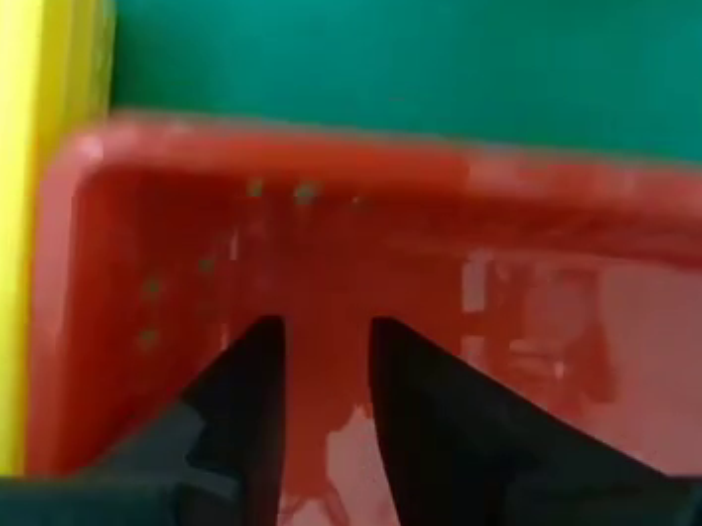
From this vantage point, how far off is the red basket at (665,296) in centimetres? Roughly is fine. 13
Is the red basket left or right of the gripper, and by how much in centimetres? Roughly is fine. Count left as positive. -7
